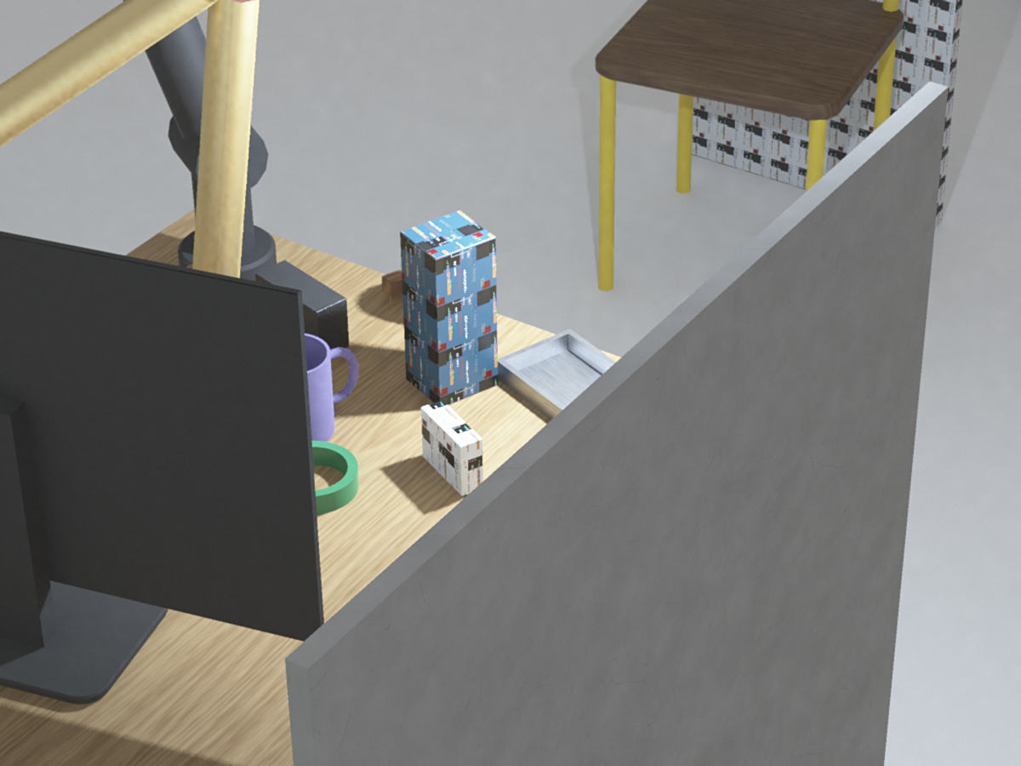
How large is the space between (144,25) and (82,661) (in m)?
0.63

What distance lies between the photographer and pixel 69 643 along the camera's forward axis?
8.122 feet

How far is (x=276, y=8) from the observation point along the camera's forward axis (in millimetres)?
5626

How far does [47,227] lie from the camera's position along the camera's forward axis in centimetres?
487.5

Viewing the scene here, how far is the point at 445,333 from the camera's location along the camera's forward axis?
2.76 m

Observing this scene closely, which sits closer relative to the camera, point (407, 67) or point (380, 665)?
point (380, 665)

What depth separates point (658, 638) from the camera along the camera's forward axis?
2.30 metres

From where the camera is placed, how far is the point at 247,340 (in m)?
2.21

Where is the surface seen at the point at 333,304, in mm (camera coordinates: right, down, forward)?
(-196, -87, 2864)

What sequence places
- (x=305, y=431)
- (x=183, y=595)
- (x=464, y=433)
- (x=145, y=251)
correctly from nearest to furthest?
(x=305, y=431) < (x=183, y=595) < (x=464, y=433) < (x=145, y=251)

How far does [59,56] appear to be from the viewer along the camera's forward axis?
256.5 centimetres

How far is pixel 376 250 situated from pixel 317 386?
6.879 feet

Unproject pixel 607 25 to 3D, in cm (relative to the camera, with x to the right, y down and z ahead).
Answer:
(20.9, -76.6, 554.4)

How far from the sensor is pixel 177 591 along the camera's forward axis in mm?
2402

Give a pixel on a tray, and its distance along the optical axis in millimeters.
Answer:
(553, 371), 2859 millimeters

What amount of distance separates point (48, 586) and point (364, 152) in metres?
2.73

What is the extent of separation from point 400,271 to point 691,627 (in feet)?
2.56

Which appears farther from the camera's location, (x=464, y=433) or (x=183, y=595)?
(x=464, y=433)
